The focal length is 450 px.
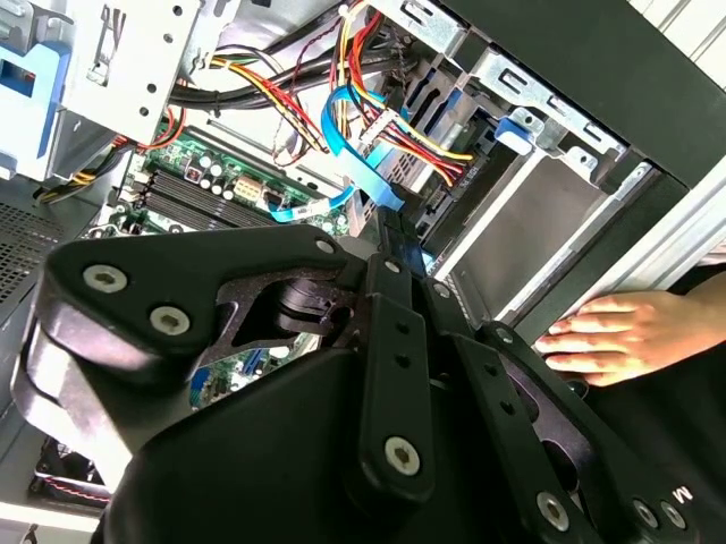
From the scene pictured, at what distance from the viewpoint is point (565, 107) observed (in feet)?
0.596

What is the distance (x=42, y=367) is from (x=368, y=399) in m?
0.052

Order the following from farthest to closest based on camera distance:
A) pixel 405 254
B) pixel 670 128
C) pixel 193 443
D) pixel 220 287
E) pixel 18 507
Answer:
1. pixel 18 507
2. pixel 670 128
3. pixel 405 254
4. pixel 220 287
5. pixel 193 443

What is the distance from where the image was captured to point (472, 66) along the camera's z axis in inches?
6.72

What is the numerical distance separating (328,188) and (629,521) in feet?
1.036

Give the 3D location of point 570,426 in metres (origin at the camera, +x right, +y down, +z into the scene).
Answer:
(0.047, 0.036, 0.101)

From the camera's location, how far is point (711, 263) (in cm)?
48.2

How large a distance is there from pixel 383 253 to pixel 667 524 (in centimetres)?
8.7

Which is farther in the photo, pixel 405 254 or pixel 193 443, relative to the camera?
pixel 405 254

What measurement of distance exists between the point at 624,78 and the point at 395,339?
15.5cm

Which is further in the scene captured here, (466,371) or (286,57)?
(286,57)

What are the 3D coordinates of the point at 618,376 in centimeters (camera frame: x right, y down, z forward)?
(26.8, 11.2, 46.5)

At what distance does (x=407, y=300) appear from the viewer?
0.376 feet

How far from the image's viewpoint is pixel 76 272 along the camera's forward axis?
0.227ft

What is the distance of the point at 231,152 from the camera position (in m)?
0.337

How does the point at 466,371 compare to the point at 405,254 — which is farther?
the point at 405,254

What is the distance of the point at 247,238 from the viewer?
10.0 cm

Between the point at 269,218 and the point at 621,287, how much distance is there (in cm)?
36.6

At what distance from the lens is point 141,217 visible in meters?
0.354

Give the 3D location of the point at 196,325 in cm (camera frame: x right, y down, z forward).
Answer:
(-2.7, 0.9, 7.2)

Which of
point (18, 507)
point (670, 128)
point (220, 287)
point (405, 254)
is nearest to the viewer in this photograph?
point (220, 287)

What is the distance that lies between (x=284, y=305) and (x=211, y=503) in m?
0.059

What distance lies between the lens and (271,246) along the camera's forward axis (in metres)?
0.102
